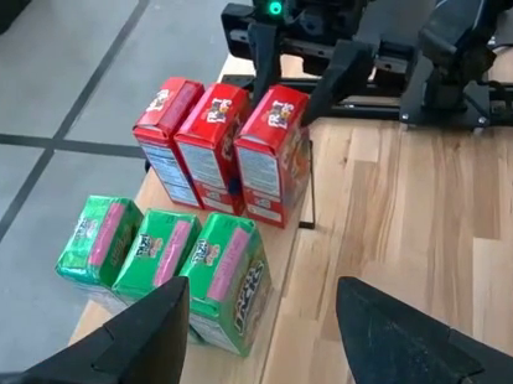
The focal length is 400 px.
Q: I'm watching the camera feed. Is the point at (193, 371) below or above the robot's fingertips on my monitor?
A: below
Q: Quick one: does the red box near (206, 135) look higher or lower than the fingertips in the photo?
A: higher
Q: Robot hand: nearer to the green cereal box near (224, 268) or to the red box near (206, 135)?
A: green cereal box
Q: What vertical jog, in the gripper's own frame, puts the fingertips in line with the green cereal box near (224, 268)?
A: 2.5 inches down
